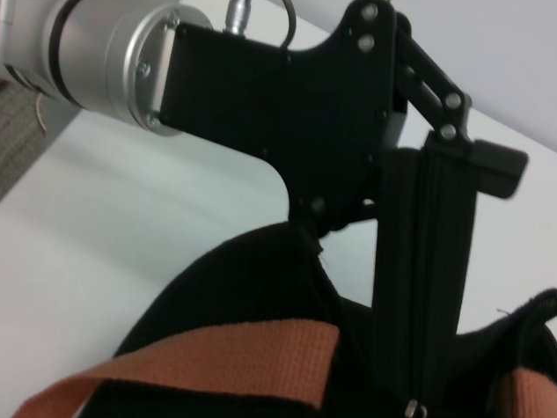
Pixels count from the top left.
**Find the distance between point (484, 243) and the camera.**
0.465 m

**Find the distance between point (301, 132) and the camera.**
0.184 m

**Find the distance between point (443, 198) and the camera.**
0.158 m

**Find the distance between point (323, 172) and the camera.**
0.184 m

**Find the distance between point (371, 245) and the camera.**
0.417 m

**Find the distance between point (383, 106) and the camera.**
0.173 m

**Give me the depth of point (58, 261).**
0.323 m

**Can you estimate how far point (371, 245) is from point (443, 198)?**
0.263 m

